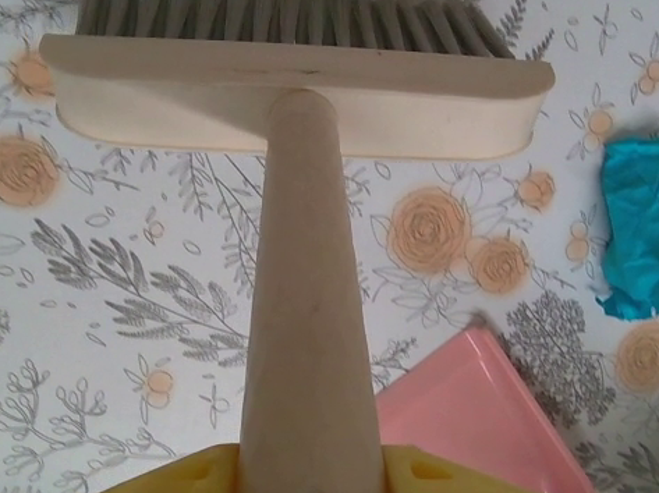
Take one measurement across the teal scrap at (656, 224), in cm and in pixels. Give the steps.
Real span ≈ 8.3 cm
Opposite edges: (654, 316), (658, 136)
Apparent span = √((658 - 654)² + (316 - 136)²) = 180 px
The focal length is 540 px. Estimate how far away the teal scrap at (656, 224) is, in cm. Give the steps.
Depth = focal length · real span / apparent span = 540 · 8.3 / 180 = 24.9 cm
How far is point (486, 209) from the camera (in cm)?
25.4
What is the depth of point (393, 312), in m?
0.255
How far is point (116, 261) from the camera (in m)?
0.227
